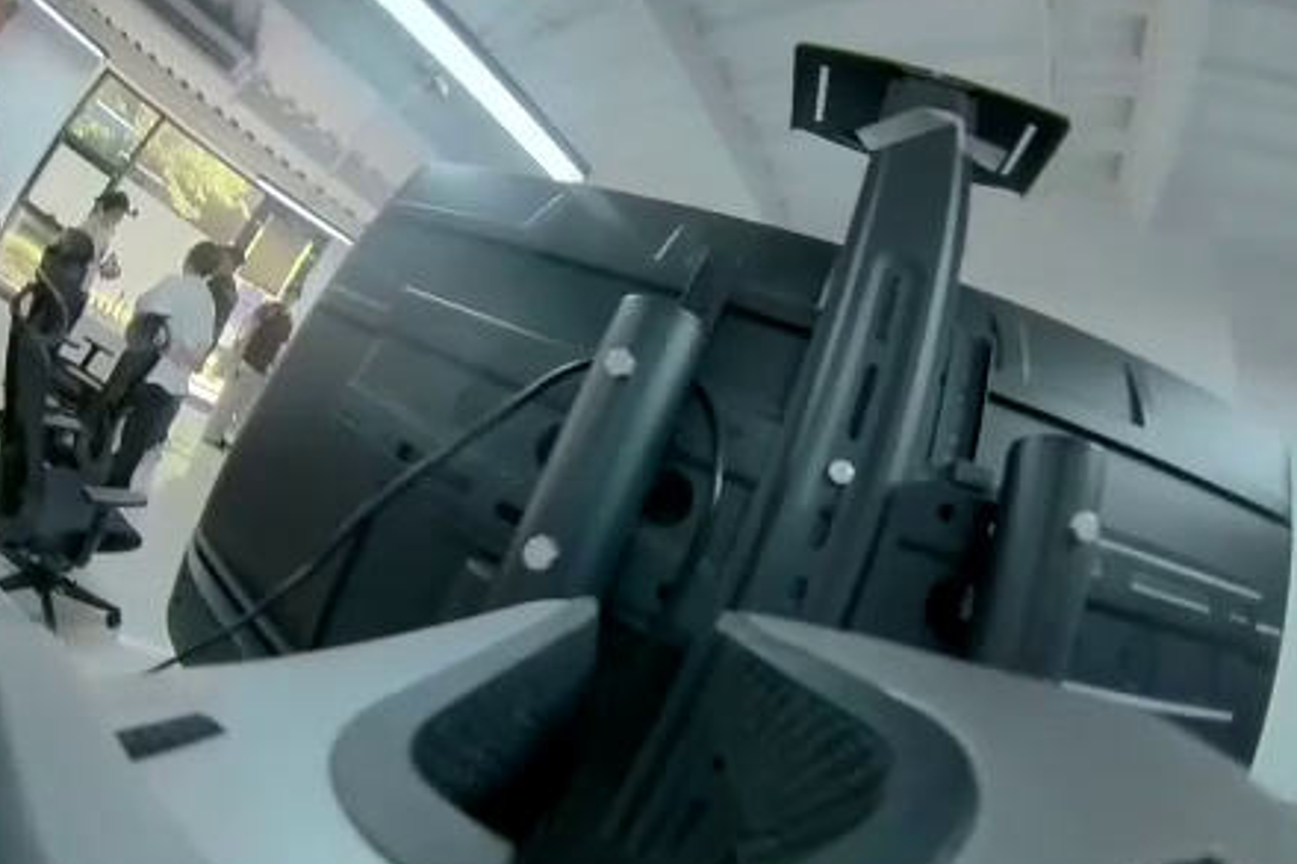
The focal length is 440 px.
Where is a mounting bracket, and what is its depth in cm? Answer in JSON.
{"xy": [608, 440], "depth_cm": 19.7}
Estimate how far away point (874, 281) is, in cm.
25.2
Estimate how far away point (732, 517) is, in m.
0.227
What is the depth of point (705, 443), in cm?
24.0
